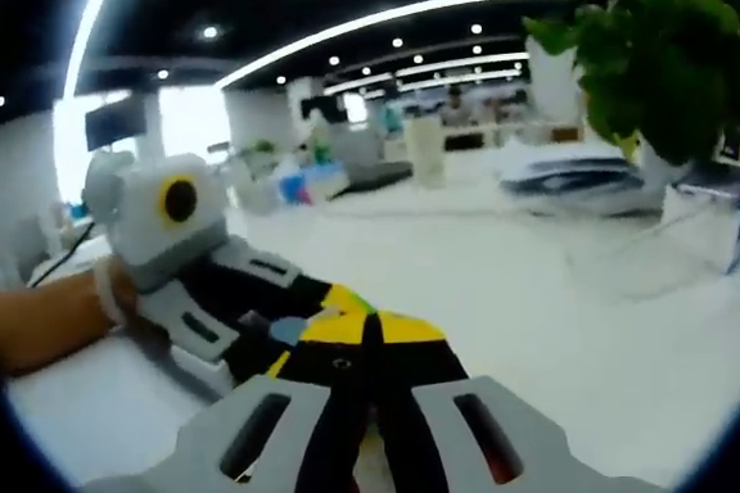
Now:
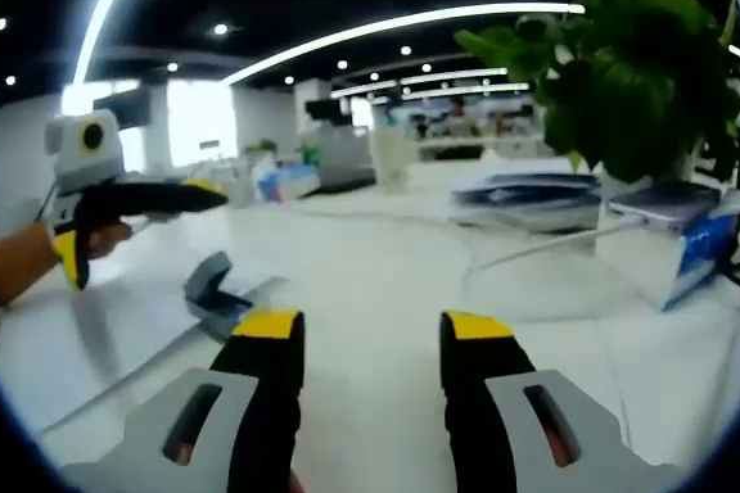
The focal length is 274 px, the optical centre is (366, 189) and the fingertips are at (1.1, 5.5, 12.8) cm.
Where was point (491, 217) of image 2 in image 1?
[552, 205]
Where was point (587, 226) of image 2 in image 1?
[643, 207]
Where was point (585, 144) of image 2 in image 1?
[648, 130]
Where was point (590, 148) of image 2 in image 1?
[653, 134]
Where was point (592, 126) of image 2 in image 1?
[658, 115]
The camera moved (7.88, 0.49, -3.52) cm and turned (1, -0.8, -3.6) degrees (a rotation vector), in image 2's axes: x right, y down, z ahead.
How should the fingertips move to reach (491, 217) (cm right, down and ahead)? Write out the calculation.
In image 1: (552, 205)
Lens distortion: too large to triangulate
Estimated depth ≈ 30.9 cm
Right of the camera ≈ 15.2 cm
Down from the camera ≈ 3.4 cm
From the fingertips = (right, down, depth) − fingertips = (15.2, 3.4, 30.9) − (1.1, 5.5, 12.8) = (14.1, -2.1, 18.1) cm
Between the fingers? no
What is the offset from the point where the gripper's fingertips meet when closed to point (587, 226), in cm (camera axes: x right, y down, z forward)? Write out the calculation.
In image 1: (643, 207)
Lens distortion: too large to triangulate
Estimated depth ≈ 22.0 cm
Right of the camera ≈ 23.6 cm
Down from the camera ≈ 4.0 cm
From the fingertips = (right, down, depth) − fingertips = (23.6, 4.0, 22.0) − (1.1, 5.5, 12.8) = (22.5, -1.5, 9.2) cm
Between the fingers? no
